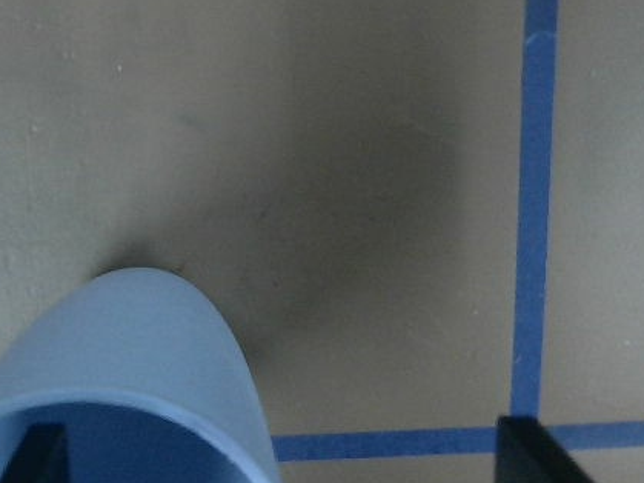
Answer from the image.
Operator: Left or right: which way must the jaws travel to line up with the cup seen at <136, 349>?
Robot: left
